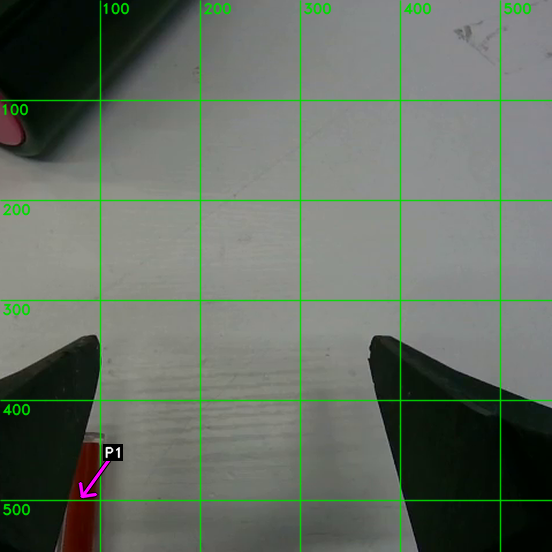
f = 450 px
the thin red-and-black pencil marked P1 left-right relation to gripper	left
